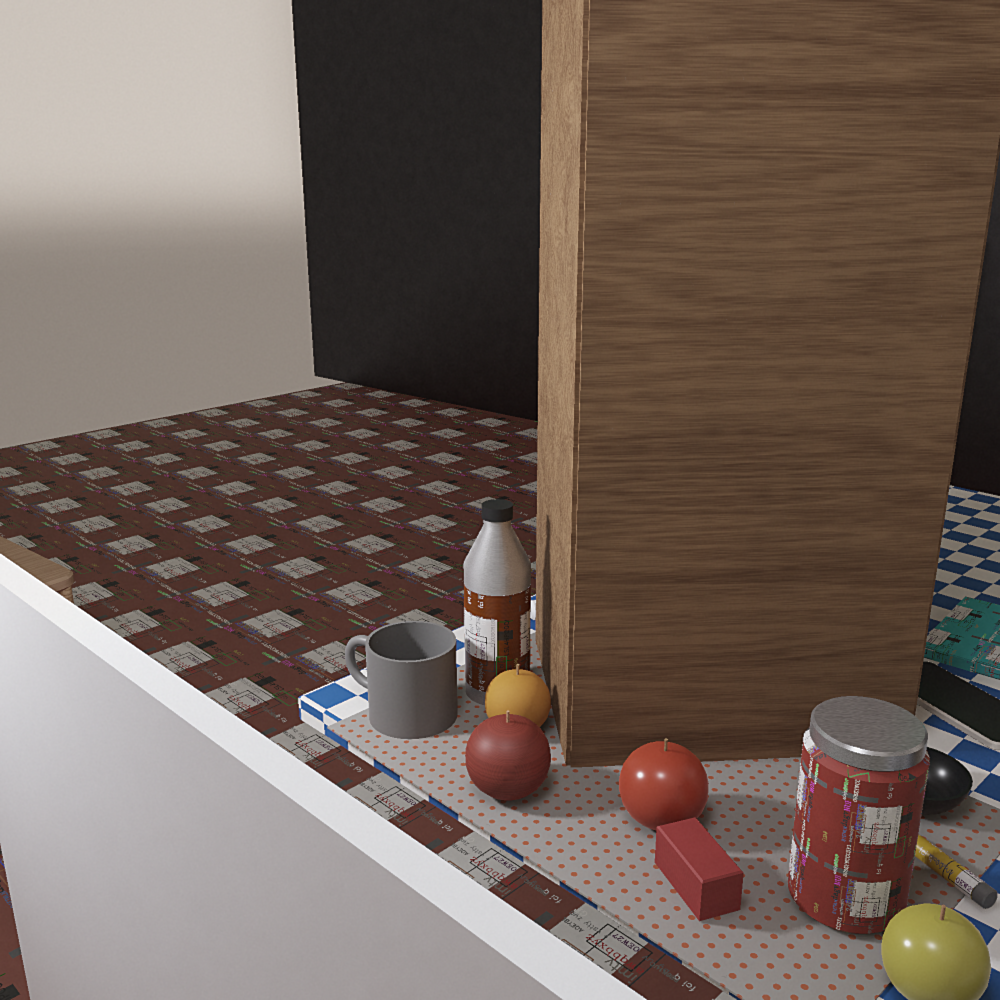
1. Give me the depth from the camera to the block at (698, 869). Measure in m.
The block at (698, 869) sits 0.723 m from the camera.
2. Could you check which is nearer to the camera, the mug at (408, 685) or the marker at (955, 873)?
Of the marker at (955, 873) and the mug at (408, 685), the one nearer the lens is the marker.
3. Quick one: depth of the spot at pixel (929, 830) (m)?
From the lens, the spot at pixel (929, 830) is about 0.820 m away.
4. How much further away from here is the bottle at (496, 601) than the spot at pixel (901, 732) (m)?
Depth-wise, the bottle at (496, 601) exceeds the spot at pixel (901, 732) by 0.280 m.
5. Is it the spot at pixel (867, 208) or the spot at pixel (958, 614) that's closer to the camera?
For the spot at pixel (867, 208) versus the spot at pixel (958, 614), closer to the camera is the spot at pixel (867, 208).
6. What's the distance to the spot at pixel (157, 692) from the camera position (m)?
As far as I can tell, the spot at pixel (157, 692) is 0.546 m from the camera.
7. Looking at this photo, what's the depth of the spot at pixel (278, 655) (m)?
As far as I can tell, the spot at pixel (278, 655) is 2.833 m from the camera.
